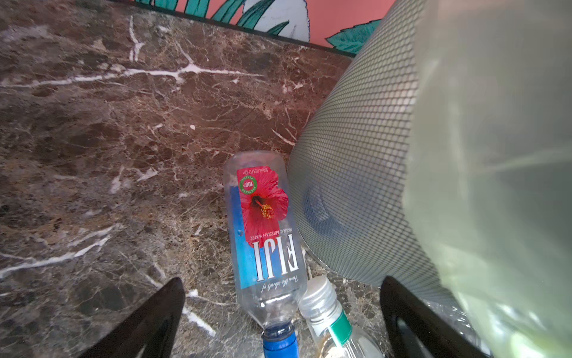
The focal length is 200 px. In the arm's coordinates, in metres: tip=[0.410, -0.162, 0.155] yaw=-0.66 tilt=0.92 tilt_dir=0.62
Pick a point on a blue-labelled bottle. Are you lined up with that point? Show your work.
Blue-labelled bottle: pixel (269, 265)
Spot straight below the gripper: (242, 278)
Offset right in the image ≈ 0.019 m
Offset up in the image ≈ 0.010 m
Image right, in the arm's axes = (cos(yaw), sin(yaw)) = (cos(-0.66), sin(-0.66)) = (0.790, -0.613)
Image up, in the arm's axes = (-sin(yaw), cos(yaw)) = (0.613, 0.790)
Move = offset right * image right + offset up * image up = 0.019 * (0.790, -0.613) + 0.010 * (0.613, 0.790) = (0.021, -0.004) m
New position = tip + move = (0.410, -0.162) + (0.021, -0.004) = (0.431, -0.166) m
Distance to move = sqrt(0.021^2 + (-0.004)^2) = 0.021 m
Lined up (within 0.02 m)? 0.021 >= 0.02, so no
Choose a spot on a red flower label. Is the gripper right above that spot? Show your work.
Red flower label: pixel (263, 198)
Spot straight below the gripper: (242, 278)
Offset right in the image ≈ 0.012 m
Offset up in the image ≈ 0.063 m
Image right, in the arm's axes = (cos(yaw), sin(yaw)) = (cos(-0.66), sin(-0.66)) = (0.790, -0.613)
Image up, in the arm's axes = (-sin(yaw), cos(yaw)) = (0.613, 0.790)
Move = offset right * image right + offset up * image up = 0.012 * (0.790, -0.613) + 0.063 * (0.613, 0.790) = (0.048, 0.042) m
New position = tip + move = (0.410, -0.162) + (0.048, 0.042) = (0.458, -0.120) m
Distance to move = sqrt(0.048^2 + 0.042^2) = 0.064 m
Lined up (within 0.02 m)? 0.064 >= 0.02, so no
